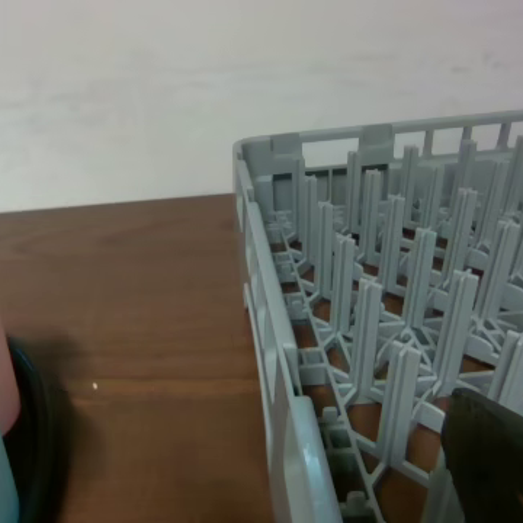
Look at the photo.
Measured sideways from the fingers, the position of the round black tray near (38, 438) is 3.9 inches left.
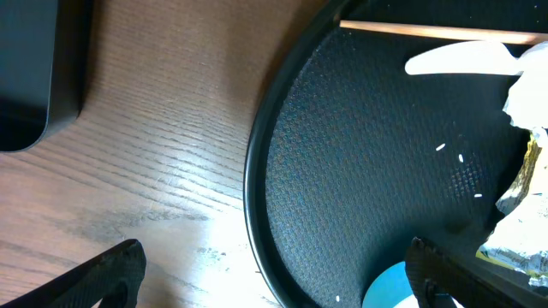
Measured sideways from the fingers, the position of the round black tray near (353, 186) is 2.5 inches right.
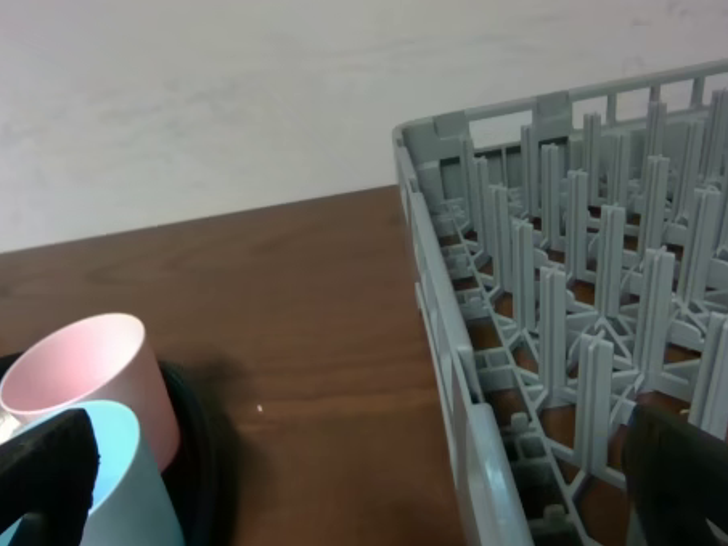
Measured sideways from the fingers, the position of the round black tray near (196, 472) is 3.6 inches left.
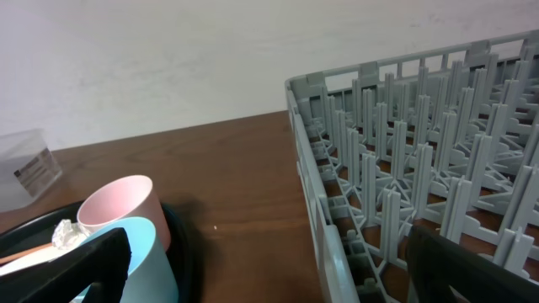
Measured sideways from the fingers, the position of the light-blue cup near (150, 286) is 3.6 inches left.
